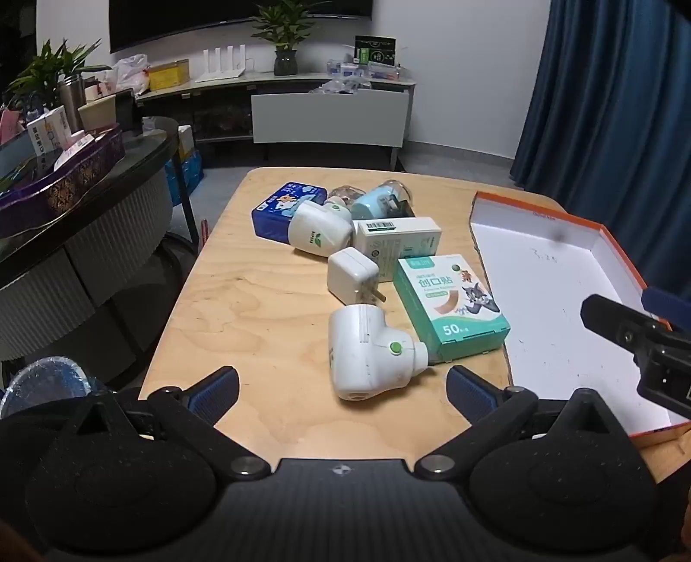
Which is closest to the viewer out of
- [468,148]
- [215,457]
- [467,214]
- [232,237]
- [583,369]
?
[215,457]

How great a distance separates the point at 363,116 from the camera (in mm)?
1089

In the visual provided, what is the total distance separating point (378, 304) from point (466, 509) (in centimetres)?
23.7

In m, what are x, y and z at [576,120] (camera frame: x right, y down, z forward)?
(1.005, -0.773, 0.959)

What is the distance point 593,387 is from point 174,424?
0.310m

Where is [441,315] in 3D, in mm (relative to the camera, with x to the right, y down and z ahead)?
(73, 13, 234)

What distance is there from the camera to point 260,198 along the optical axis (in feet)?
1.394

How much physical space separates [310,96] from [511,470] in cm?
126.8

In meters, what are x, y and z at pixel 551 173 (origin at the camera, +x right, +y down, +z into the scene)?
(1.010, -0.609, 1.242)

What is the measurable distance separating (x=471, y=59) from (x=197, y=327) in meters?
1.770

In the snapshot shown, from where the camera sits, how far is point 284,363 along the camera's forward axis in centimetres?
23.5

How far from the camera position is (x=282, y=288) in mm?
292

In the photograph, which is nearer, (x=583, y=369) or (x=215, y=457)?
(x=215, y=457)

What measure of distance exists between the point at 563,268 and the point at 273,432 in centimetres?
37.6

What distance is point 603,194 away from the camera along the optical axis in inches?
36.42

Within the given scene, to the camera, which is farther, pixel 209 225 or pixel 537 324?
pixel 209 225

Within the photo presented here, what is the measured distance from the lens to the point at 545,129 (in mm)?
1184

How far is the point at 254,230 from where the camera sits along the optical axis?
34.5cm

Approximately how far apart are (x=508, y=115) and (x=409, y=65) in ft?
2.074

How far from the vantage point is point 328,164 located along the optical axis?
4.684ft

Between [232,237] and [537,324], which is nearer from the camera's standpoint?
[537,324]

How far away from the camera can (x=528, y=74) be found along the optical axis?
3.995 feet

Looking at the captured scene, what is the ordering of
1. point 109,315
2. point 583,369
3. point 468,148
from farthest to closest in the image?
point 468,148
point 109,315
point 583,369
